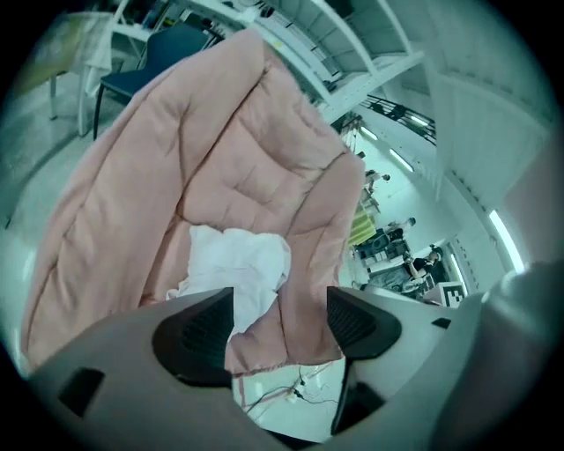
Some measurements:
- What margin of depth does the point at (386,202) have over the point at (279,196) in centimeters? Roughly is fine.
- Behind the point at (279,196), at a greater camera distance, sits the point at (386,202), by 251 cm.
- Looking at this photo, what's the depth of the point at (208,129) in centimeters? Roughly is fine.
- The picture puts the point at (208,129) at a depth of 22 cm.
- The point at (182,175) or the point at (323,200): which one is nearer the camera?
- The nearer to the camera, of the point at (182,175) and the point at (323,200), is the point at (182,175).
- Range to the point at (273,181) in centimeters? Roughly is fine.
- In this image, the depth of the point at (273,181) is roughly 39 cm.
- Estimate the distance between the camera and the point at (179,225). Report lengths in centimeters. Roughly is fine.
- The point at (179,225) appears at a camera distance of 28 cm.
